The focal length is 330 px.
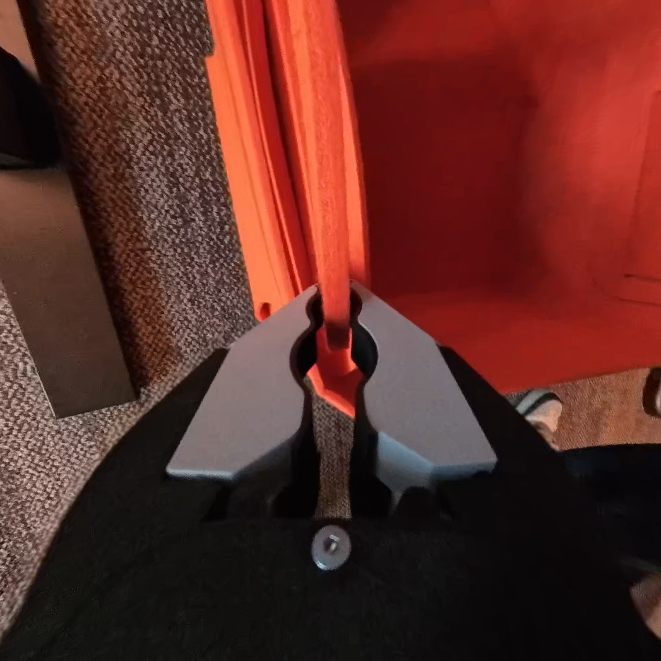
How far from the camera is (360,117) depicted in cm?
23.0

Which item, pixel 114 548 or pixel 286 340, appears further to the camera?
pixel 286 340

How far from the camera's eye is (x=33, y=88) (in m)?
0.277

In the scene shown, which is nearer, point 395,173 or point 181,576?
point 181,576

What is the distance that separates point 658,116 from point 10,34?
55.8 cm

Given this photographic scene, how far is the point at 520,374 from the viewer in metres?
0.241

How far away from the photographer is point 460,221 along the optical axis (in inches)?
13.02

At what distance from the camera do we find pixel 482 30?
0.236 m

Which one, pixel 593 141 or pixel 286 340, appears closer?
pixel 286 340

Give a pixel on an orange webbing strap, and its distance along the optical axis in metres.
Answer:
(324, 176), 0.098 metres

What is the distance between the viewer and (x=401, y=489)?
72 millimetres

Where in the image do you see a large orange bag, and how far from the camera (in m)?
(522, 133), 0.304 m

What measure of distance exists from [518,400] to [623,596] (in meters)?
0.720

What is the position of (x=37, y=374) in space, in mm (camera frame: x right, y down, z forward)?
(-306, 45, 361)

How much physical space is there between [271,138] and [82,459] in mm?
443

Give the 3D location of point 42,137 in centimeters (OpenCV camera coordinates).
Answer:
(-24.5, -16.6, 28.3)

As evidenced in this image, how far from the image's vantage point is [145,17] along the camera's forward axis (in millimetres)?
297

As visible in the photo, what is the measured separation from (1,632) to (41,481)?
8.59 inches

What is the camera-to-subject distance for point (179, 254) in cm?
37.2
